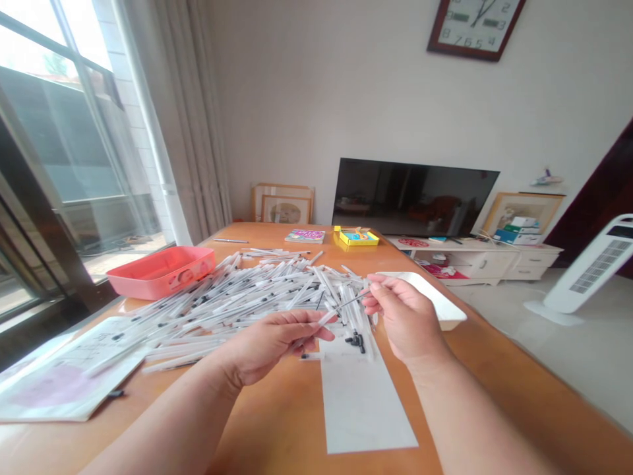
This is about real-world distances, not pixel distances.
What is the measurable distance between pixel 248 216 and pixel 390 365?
1766mm

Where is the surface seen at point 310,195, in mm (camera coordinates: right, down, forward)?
(-47, -470, 1792)

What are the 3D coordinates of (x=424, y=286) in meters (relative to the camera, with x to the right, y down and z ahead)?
(0.262, 0.157, 0.492)

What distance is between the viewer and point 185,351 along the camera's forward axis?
0.34 meters

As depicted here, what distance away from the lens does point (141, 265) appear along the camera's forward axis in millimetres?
559

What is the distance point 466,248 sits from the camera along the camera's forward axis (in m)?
1.85

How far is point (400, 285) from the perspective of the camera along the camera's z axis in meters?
0.29

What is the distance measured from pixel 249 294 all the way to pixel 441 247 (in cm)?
179.2

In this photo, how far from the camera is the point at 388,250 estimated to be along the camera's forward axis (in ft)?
2.90

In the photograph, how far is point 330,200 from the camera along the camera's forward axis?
5.548ft

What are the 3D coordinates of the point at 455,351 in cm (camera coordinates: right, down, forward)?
(24.3, 26.5, 34.6)

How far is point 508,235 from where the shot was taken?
6.754 feet

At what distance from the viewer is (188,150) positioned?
103.1cm

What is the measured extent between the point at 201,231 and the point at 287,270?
851mm

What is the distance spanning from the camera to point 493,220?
2110 mm
